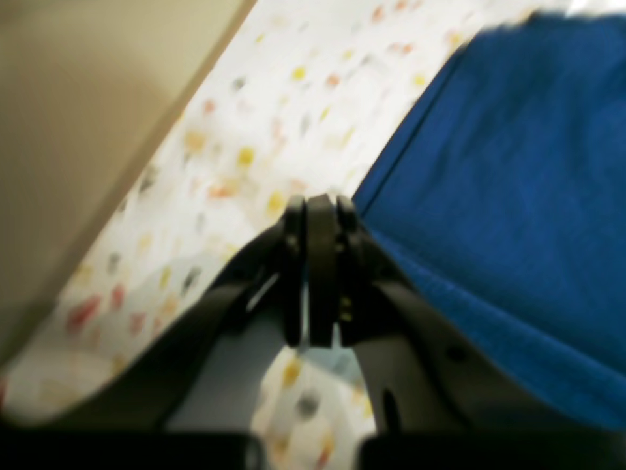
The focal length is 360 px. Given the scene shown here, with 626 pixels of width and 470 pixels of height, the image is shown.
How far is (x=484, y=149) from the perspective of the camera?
10.78 inches

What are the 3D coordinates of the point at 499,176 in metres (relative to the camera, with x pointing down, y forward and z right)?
(-0.045, 0.271, 0.143)

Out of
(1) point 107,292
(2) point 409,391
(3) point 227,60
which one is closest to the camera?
(2) point 409,391

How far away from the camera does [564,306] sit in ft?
0.855

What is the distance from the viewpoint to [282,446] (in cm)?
22.6

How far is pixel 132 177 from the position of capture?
24.6 centimetres

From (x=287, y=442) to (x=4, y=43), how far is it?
1.123ft

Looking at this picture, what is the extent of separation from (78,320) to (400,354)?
0.222 m

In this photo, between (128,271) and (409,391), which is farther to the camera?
(128,271)

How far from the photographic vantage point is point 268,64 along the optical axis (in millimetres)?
267

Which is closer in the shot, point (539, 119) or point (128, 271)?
point (128, 271)

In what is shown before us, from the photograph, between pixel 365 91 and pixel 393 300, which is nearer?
pixel 393 300

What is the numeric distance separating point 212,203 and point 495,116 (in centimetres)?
22.8

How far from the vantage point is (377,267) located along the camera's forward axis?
86 millimetres

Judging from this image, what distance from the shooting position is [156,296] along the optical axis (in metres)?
0.233

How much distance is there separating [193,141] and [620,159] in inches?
13.00

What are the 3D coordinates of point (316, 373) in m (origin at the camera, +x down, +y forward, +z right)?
(0.094, 0.239, 0.002)

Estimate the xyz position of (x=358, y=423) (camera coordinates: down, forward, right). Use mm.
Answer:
(126, 236, 30)

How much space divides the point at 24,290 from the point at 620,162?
0.446 m

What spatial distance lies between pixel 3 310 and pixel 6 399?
0.060 metres

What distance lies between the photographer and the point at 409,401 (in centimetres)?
6.7

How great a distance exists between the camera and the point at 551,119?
0.282 m

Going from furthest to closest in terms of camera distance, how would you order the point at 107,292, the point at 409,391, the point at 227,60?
the point at 227,60 > the point at 107,292 > the point at 409,391
